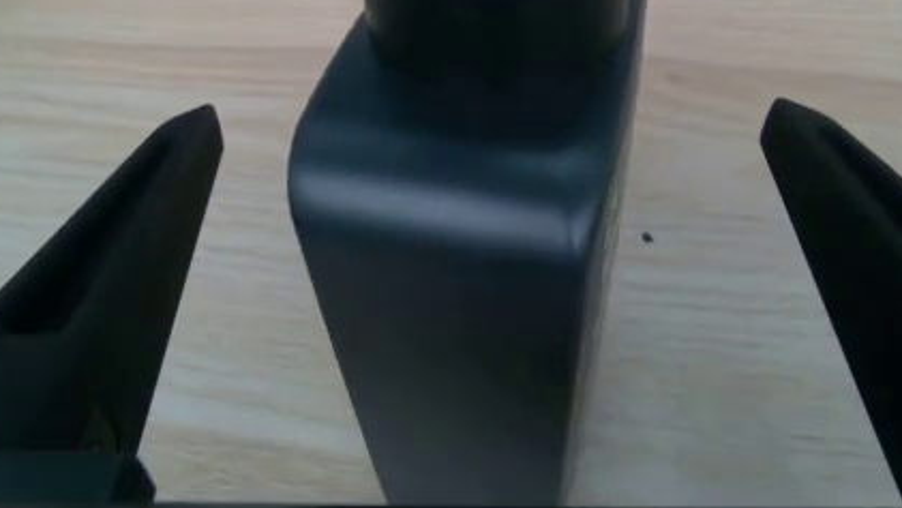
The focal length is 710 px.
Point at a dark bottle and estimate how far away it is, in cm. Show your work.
Pixel: (459, 151)
Opposite edges: (294, 137), (626, 137)
Size in the image = 626 - 294 = 332 px
Physical size: about 3.7 cm
Distance from the camera = focal length * physical size / size in the image = 710 * 3.7 / 332 = 7.9 cm
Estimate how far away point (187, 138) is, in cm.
10.8
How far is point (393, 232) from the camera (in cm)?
7.6
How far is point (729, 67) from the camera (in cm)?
24.5
